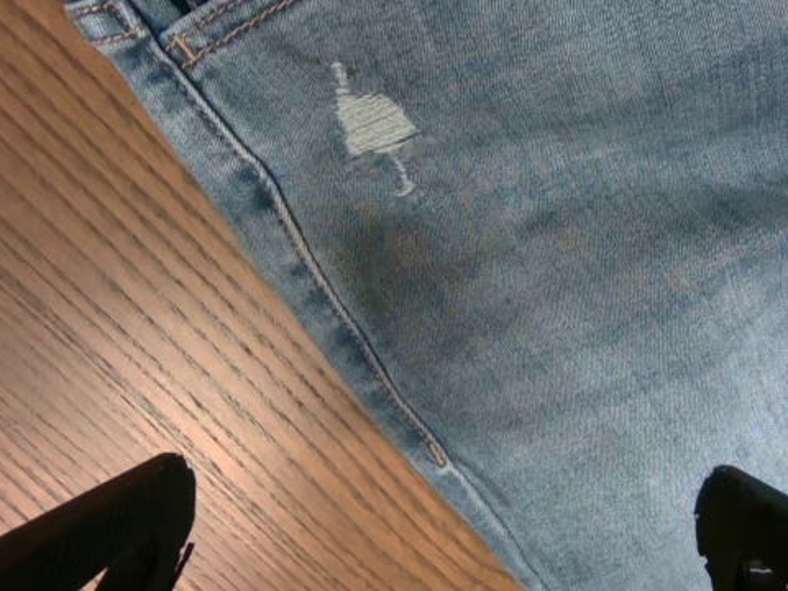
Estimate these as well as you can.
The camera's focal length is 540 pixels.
Operator: how far away is the jeans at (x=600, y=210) from the camera in this shot
Report lengths in inches. Leave out the unit.
Robot: 6.4
Operator: how far should the hand go to the side and up or down to be in front of the jeans
Report lengths in inches.
Robot: right: 1.8 and up: 0.9
